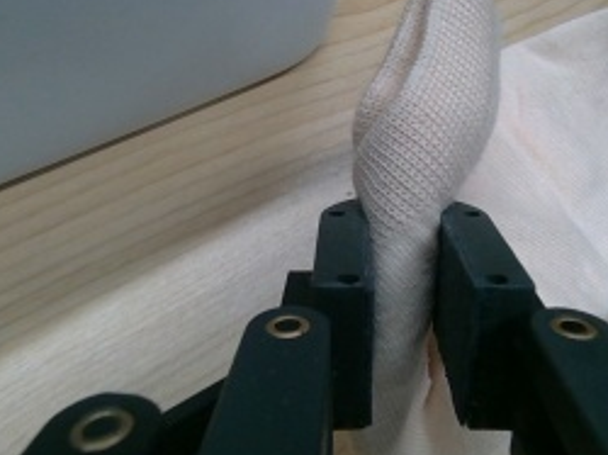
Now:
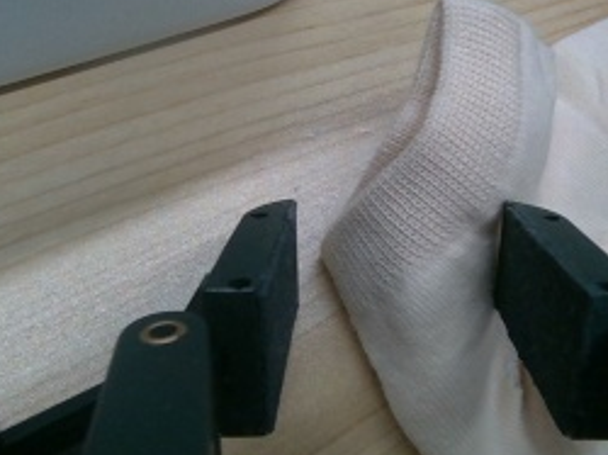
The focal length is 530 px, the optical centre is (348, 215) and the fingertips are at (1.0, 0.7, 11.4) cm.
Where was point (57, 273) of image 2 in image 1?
[154, 289]
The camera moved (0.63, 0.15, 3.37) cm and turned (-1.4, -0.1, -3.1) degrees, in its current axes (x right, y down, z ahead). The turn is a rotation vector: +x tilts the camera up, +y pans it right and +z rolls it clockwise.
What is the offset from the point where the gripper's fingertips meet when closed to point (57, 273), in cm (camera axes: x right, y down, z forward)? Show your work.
In image 1: (154, 289)
Lens distortion: small
With the camera's turn undone = (154, 289) rotated by (1.4, 0.1, 3.1) degrees = (152, 265)
Disparity in x = 152 − 57 = 95 px
Pixels from centre = 152 − 348 = -196 px
Depth = (focal length × move right − pixels from centre × move ahead) / disparity = (530 × 0.63 − (-196) × 3.37) / 95 = (333.9 − (-660.52)) / 95 = 994.42 / 95 = 10.5 cm
Right of the camera = (x − centre x) × depth / focal length = (57 − 348) × 10.5 / 530 = -5.8 cm
Down from the camera = (y − centre y) × depth / focal length = (273 − 215) × 10.5 / 530 = 1.1 cm
From the fingertips = (right, down, depth) − fingertips = (-5.8, 1.1, 10.5) − (1.0, 0.7, 11.4) = (-6.8, 0.4, -0.9) cm
Would the fingertips close on that exact spot? no
